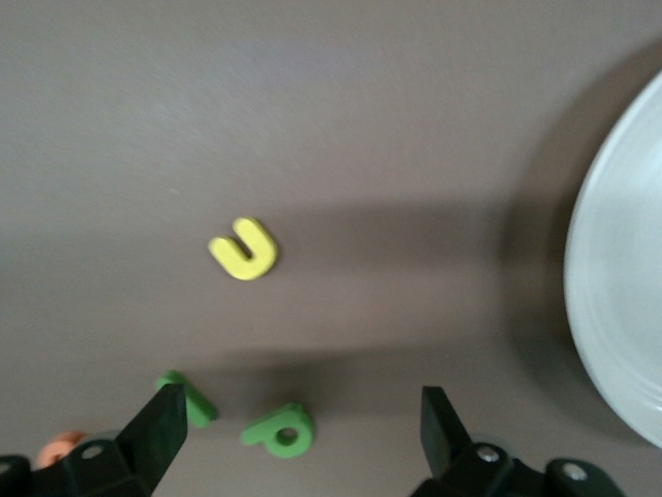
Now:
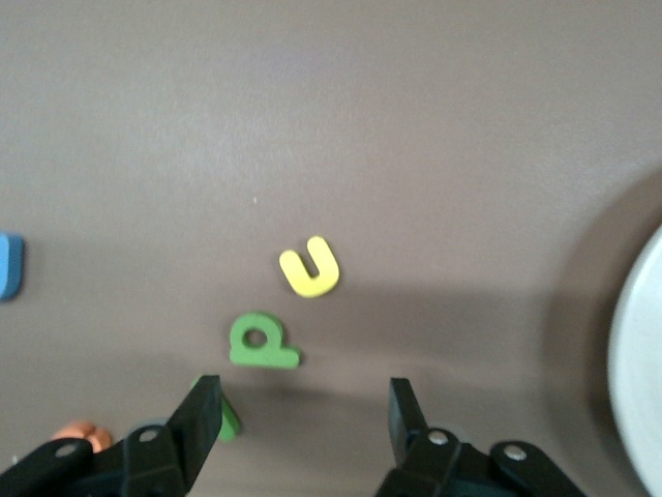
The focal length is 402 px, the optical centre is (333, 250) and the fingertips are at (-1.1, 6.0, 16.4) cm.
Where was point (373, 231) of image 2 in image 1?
[303, 200]
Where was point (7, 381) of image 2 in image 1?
out of view
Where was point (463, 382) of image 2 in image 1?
[426, 334]
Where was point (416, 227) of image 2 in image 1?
[346, 187]
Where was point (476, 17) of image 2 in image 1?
out of view
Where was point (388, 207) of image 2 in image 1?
[313, 172]
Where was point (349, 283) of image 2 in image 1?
[288, 256]
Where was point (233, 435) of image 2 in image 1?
[207, 422]
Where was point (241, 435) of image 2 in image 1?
[216, 420]
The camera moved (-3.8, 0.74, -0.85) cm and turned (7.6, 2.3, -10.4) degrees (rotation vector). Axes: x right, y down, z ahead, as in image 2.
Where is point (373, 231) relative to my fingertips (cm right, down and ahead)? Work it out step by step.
In image 1: (303, 200)
Lens distortion: small
Without the rotation = (303, 200) rotated by (-7.6, -2.3, 10.4) degrees = (292, 247)
Disparity in x = 292 − 373 = -81 px
Pixels from centre = 292 − 333 = -41 px
Depth = (focal length × move right − pixels from centre × move ahead) / disparity = (402 × (-3.8) − (-41) × (-0.85)) / (-81) = (-1527.6 − 34.85) / (-81) = -1562.45 / (-81) = 19.3 cm
Right of the camera = (x − centre x) × depth / focal length = (373 − 333) × 19.3 / 402 = 1.9 cm
Down from the camera = (y − centre y) × depth / focal length = (231 − 250) × 19.3 / 402 = -0.9 cm
From the fingertips = (right, down, depth) − fingertips = (1.9, -0.9, 19.3) − (-1.1, 6.0, 16.4) = (3.0, -6.9, 2.9) cm
Would the fingertips close on that exact spot? no
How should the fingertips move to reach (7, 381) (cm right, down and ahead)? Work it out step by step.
In image 1: out of view, so can't triangulate
Depth ≈ 19.5 cm
Right of the camera ≈ -16.0 cm
Down from the camera ≈ 6.5 cm
From the fingertips = (right, down, depth) − fingertips = (-16.0, 6.5, 19.5) − (-1.1, 6.0, 16.4) = (-14.9, 0.5, 3.1) cm
Would the fingertips close on that exact spot? no
